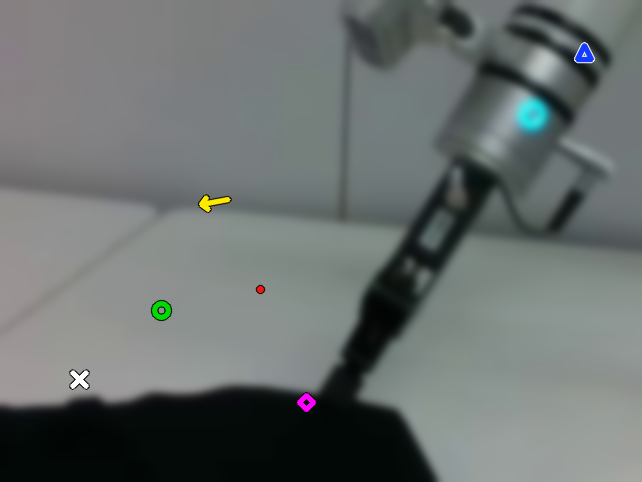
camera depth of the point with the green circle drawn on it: 65.0 cm
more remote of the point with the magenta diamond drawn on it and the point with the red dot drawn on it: the point with the red dot drawn on it
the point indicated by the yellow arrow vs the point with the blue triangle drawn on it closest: the point with the blue triangle drawn on it
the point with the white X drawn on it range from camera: 55.4 cm
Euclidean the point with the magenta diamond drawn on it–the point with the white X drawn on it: 14.3 cm
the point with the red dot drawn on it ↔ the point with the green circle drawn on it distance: 7.9 cm
